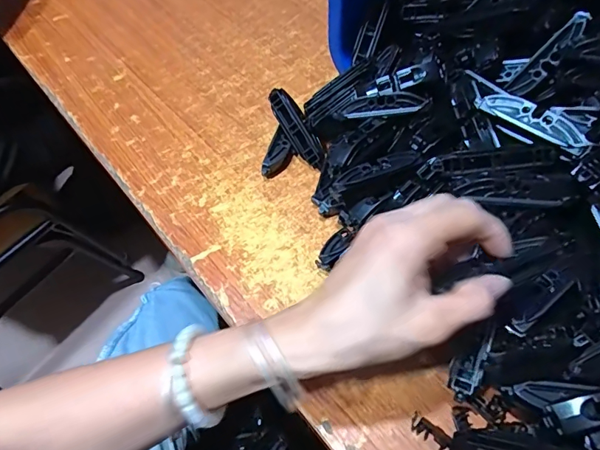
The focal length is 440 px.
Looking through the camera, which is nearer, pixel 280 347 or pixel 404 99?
pixel 280 347

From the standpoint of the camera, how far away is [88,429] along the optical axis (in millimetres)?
241

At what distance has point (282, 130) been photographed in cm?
40.8

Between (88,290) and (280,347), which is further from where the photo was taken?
(88,290)

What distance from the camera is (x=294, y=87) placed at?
0.470 m

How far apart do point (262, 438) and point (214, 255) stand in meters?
0.493

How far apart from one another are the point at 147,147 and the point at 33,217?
39.8 centimetres

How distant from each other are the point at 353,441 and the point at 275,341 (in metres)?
0.104

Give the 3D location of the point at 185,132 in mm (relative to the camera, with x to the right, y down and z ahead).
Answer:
(-115, -93, 440)

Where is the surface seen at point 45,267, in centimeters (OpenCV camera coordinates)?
(-46.4, 7.7, 79.5)

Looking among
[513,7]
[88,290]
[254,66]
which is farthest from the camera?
[88,290]

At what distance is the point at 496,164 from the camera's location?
308 millimetres

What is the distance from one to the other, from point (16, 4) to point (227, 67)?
0.341 m

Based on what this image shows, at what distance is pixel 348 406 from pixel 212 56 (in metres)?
0.403

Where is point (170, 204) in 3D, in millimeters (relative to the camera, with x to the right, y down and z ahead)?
(-117, -18, 393)

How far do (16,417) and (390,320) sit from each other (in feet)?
0.686

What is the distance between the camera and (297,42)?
1.672ft

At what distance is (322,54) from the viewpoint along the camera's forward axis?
49.7cm

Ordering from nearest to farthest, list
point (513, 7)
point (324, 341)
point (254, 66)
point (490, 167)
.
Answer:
point (324, 341) < point (490, 167) < point (513, 7) < point (254, 66)

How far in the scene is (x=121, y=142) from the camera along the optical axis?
1.433 ft

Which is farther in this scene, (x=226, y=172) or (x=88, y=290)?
(x=88, y=290)

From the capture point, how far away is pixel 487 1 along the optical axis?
37.4 cm

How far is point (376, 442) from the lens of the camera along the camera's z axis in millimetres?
284
